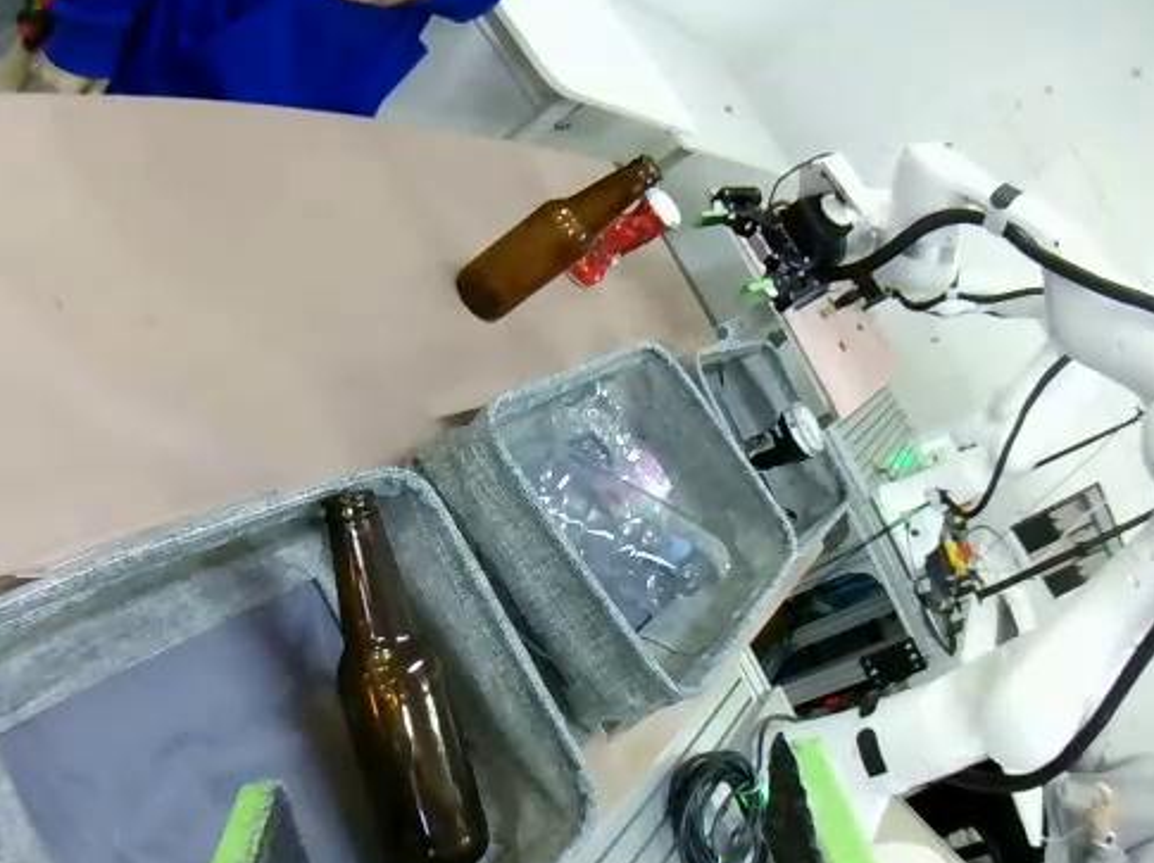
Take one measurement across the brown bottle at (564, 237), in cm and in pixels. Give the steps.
True span ~ 5.1 cm
Edge pixels: (539, 206), (579, 257)
Apparent span = sqrt((579 - 539)**2 + (257 - 206)**2) = 65 px
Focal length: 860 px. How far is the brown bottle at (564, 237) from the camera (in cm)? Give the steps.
Depth = focal length * true span / apparent span = 860 * 5.1 / 65 = 67.5 cm
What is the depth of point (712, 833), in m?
0.863
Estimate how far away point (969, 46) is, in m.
2.572
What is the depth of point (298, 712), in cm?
43.3
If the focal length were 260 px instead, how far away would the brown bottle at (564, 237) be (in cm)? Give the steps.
Depth = focal length * true span / apparent span = 260 * 5.1 / 65 = 20.4 cm
